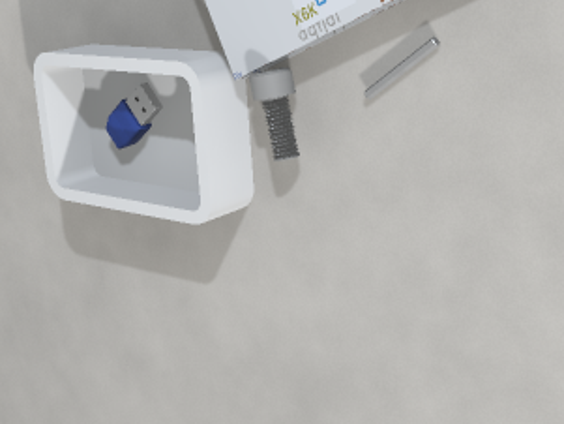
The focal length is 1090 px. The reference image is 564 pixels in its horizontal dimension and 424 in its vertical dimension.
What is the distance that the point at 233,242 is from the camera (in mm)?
433

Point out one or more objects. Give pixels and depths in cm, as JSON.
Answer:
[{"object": "bolt", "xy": [276, 109], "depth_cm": 38.6}, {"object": "USB stick", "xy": [133, 117], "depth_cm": 43.7}]

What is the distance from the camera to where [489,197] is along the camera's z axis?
1.151 ft

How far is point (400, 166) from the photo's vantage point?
37.1 centimetres

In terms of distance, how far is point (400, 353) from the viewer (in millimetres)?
392

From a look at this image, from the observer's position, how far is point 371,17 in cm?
36.3

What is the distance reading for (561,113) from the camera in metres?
0.327

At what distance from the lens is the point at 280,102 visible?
1.265 ft

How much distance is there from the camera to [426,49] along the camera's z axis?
349mm
